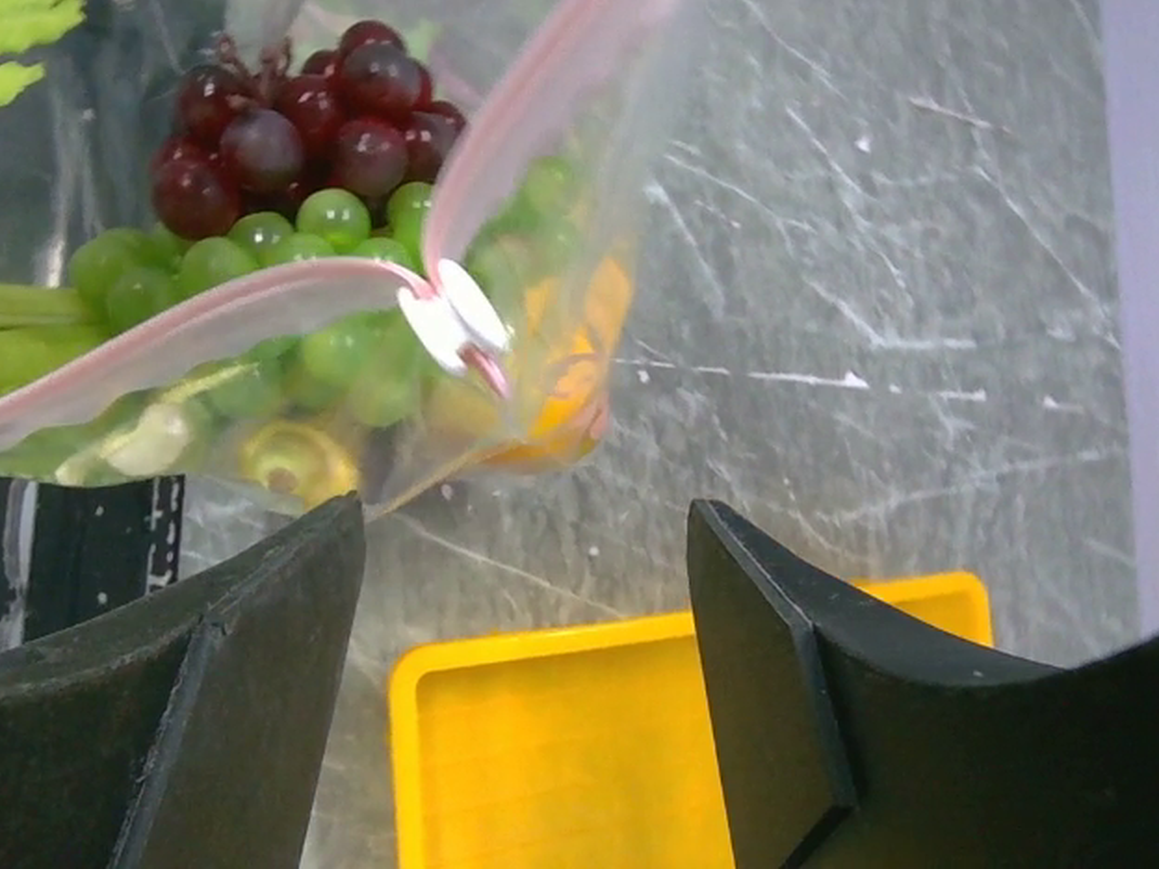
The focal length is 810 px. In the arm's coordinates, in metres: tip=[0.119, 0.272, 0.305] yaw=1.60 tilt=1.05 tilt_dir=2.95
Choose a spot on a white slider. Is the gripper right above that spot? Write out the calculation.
White slider: pixel (454, 322)
Going straight down, the gripper lands at: (350, 529)
Gap right in the image ≈ -0.021 m (measured parallel to the ground, though from here the point appears right of the landing spot)
Gap up in the image ≈ 0.029 m
Image right, in the arm's axes = (cos(yaw), sin(yaw)) = (cos(1.60), sin(1.60)) = (-0.029, 1.000)
Image up, in the arm's axes = (-sin(yaw), cos(yaw)) = (-1.000, -0.029)
Move = gap right × image right + gap up × image up = -0.021 × (-0.029, 1.000) + 0.029 × (-1.000, -0.029) = (-0.028, -0.022) m
Target = tip + move = (0.119, 0.272) + (-0.028, -0.022) = (0.091, 0.250) m
Distance to move = √((-0.028)² + (-0.022)²) = 0.036 m
Lined up (within 0.02 m)? 0.036 ≥ 0.02, so no
